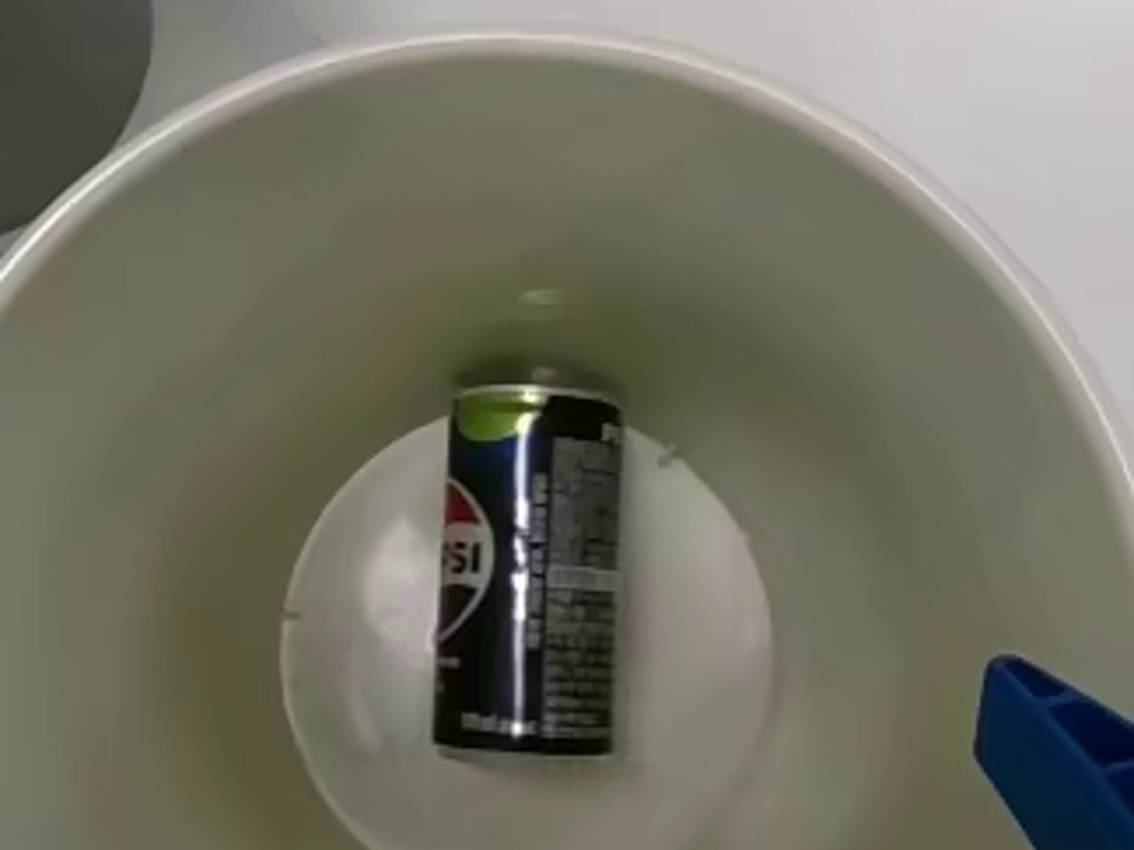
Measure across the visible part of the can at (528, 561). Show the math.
Real size ~ 4.9 cm
Endpoints: (441, 559), (619, 565)
Apparent size = sqrt((619 - 441)**2 + (565 - 559)**2) = 178 px
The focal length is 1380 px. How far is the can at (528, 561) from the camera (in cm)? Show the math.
Depth = focal length * real size / apparent size = 1380 * 4.9 / 178 = 38.0 cm
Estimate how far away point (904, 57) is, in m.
0.453
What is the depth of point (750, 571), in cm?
41.0
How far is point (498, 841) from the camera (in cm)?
40.0
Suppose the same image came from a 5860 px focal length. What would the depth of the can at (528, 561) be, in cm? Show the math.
Depth = focal length * real size / apparent size = 5860 * 4.9 / 178 = 161.3 cm
